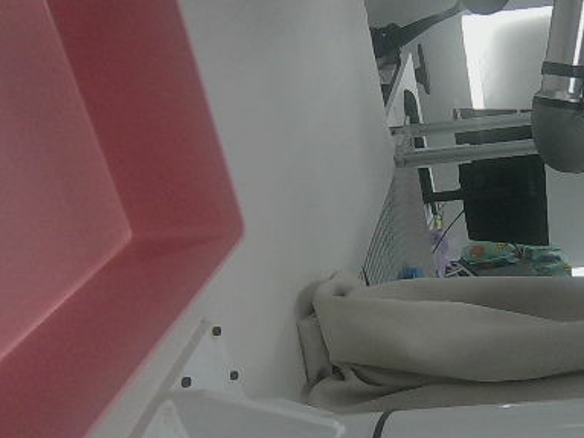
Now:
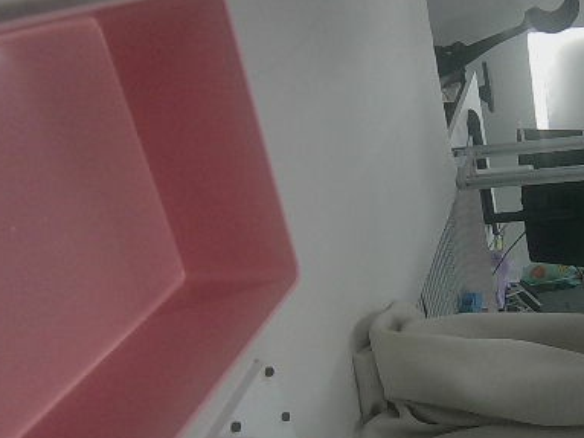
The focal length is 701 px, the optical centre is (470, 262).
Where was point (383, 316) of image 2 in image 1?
[326, 286]
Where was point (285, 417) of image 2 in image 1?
[234, 376]
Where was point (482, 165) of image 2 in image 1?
[420, 144]
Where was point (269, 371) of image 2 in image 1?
[216, 331]
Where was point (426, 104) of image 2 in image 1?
[362, 81]
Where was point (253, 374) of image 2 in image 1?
[201, 333]
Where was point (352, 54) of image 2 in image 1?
[288, 26]
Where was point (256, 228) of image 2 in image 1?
[202, 185]
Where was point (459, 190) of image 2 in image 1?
[397, 167]
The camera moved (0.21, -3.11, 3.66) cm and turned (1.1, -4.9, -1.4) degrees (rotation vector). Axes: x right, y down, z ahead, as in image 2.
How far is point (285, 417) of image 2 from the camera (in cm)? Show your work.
Match in image 1: (234, 376)
Lens distortion: small
With the camera's turn undone = (234, 376) rotated by (-1.1, 4.9, 1.4) degrees = (296, 382)
Shift in y = 382 − 417 = -35 px
Pixels from centre = 382 − 262 = 120 px
Depth = (focal length × move down − pixels from centre × move ahead) / shift = (701 × (-3.11) − 120 × 3.66) / (-35) = (-2180.11 − 439.2) / (-35) = -2619.31 / (-35) = 74.8 cm
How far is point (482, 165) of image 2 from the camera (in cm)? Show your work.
Match in image 1: (420, 144)
Lens distortion: small
With the camera's turn undone = (420, 144) rotated by (-1.1, 4.9, 1.4) degrees = (483, 158)
Shift in y = 158 − 165 = -7 px, too small to triangulate
Depth by eye ≈ 237.8 cm
